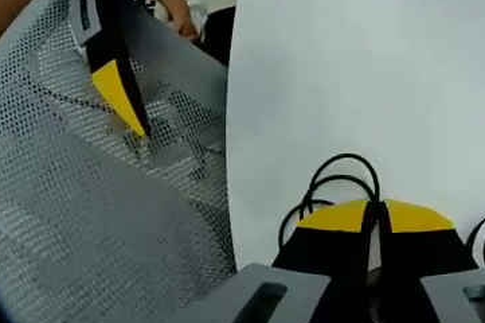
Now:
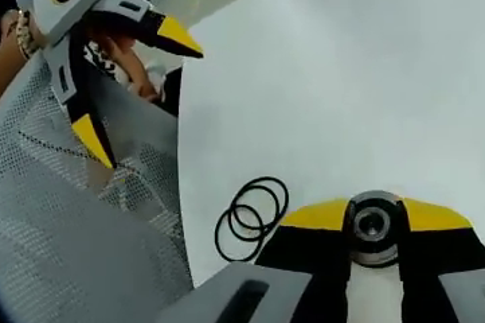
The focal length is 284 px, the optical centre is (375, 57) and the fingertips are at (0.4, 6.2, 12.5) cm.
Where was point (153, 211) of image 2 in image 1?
[189, 178]
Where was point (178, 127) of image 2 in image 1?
[228, 78]
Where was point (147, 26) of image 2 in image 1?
out of view
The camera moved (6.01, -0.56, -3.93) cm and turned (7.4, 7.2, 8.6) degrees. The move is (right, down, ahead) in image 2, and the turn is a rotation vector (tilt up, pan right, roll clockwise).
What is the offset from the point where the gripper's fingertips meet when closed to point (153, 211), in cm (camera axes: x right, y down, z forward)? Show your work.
Same point in image 1: (189, 178)
Lens distortion: too large to triangulate
Estimated depth ≈ 16.4 cm
Right of the camera ≈ -19.5 cm
Down from the camera ≈ 13.5 cm
Offset = (right, down, depth) - fingertips = (-19.5, 13.5, 16.4) - (0.4, 6.2, 12.5) = (-19.9, 7.3, 3.9) cm
Would closing now pinch that exact spot? no
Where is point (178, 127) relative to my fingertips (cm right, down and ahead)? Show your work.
Same point in image 1: (228, 78)
Lens distortion: too large to triangulate
Estimated depth ≈ 24.8 cm
Right of the camera ≈ -21.5 cm
Down from the camera ≈ 7.5 cm
Offset = (right, down, depth) - fingertips = (-21.5, 7.5, 24.8) - (0.4, 6.2, 12.5) = (-21.9, 1.3, 12.3) cm
Would closing now pinch that exact spot? no
